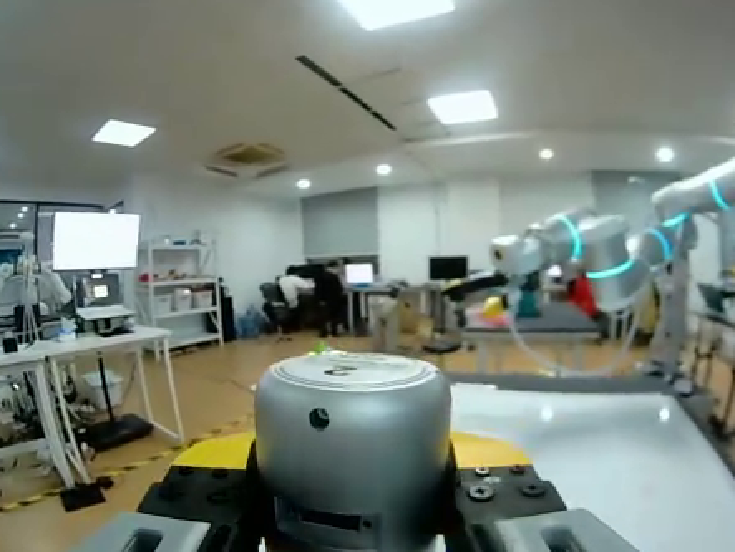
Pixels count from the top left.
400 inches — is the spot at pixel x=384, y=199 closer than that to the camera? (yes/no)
yes
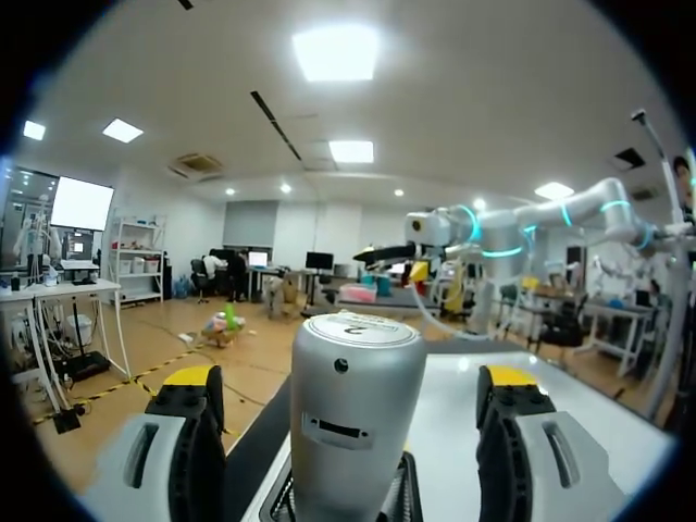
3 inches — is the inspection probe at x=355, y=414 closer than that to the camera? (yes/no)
yes
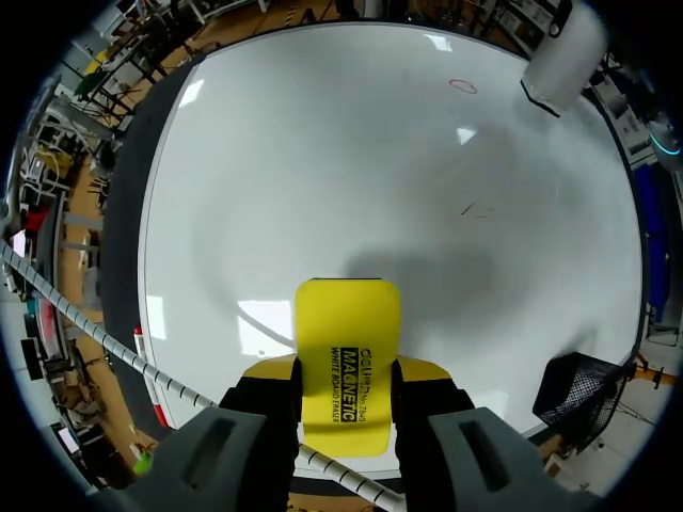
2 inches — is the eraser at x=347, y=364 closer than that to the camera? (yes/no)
no
